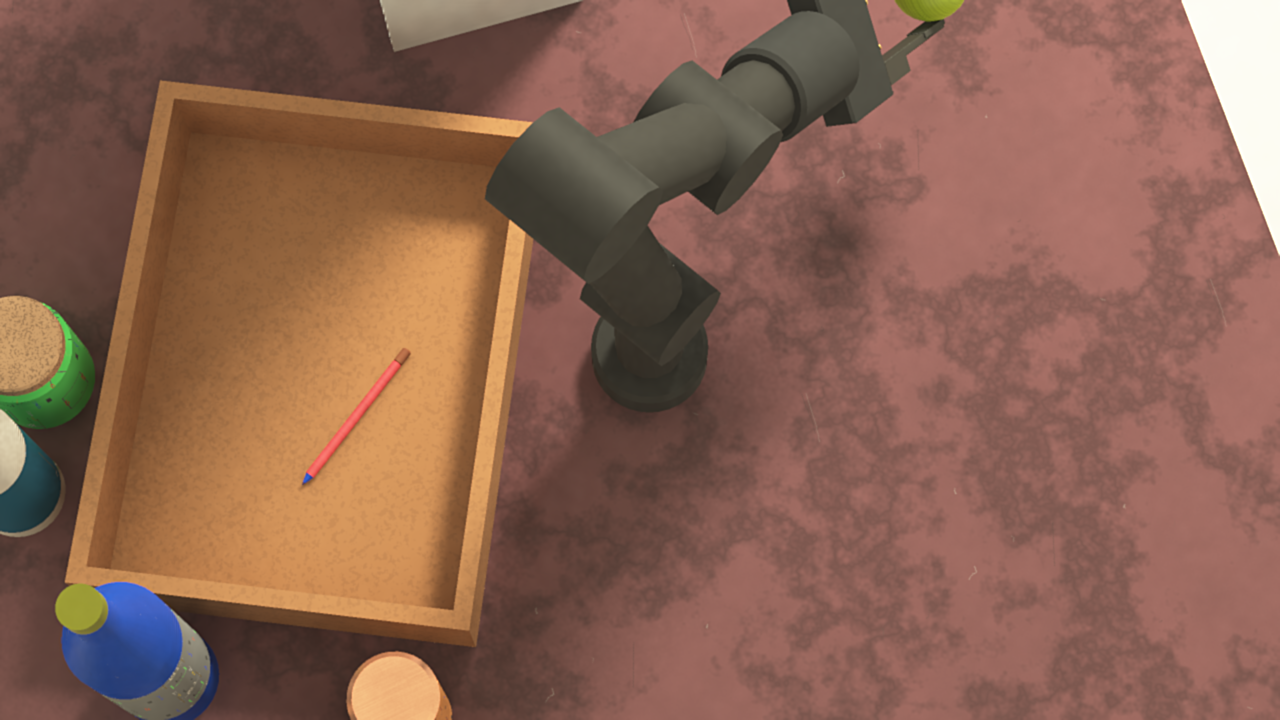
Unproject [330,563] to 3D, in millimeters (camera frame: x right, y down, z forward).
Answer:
(-237, 156, 1826)

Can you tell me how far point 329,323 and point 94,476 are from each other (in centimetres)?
22.6

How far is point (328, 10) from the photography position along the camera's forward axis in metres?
1.96

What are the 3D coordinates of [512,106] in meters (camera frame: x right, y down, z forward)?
(-0.104, -0.206, 1.933)

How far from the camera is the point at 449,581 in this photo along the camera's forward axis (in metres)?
1.82

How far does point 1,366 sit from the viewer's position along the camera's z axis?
1764 millimetres

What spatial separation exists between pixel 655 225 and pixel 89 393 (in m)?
0.46

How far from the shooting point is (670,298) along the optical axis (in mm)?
1645

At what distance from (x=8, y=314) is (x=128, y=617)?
31.0cm

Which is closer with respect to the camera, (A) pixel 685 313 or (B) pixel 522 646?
(A) pixel 685 313

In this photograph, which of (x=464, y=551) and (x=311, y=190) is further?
(x=311, y=190)

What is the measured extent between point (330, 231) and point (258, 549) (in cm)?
26.2

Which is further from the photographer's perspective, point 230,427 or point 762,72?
point 230,427

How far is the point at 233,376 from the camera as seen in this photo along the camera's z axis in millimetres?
1867

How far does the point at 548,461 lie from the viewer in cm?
185.1

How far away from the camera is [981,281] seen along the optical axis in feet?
6.21

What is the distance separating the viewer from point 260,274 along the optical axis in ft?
6.20

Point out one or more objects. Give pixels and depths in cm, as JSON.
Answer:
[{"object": "bottle", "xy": [136, 651], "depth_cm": 159.3}]
